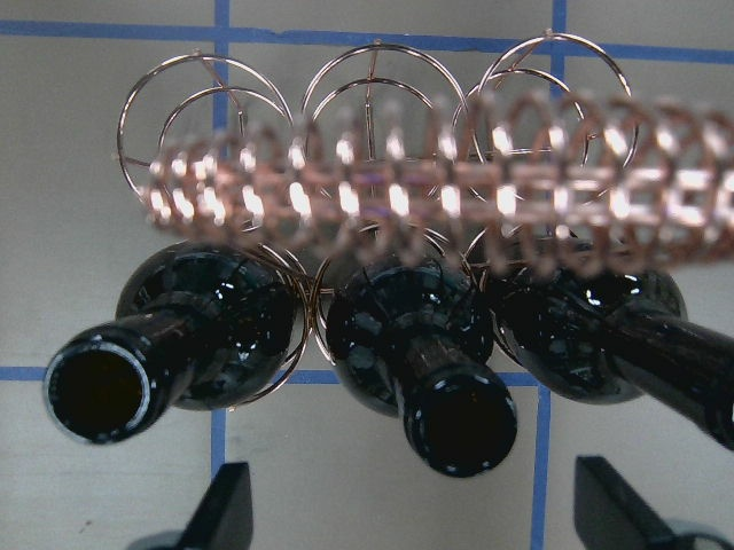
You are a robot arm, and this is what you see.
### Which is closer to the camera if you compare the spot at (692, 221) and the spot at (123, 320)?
The spot at (123, 320).

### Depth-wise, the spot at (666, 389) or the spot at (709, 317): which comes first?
The spot at (666, 389).

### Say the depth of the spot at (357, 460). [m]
About 0.387 metres.

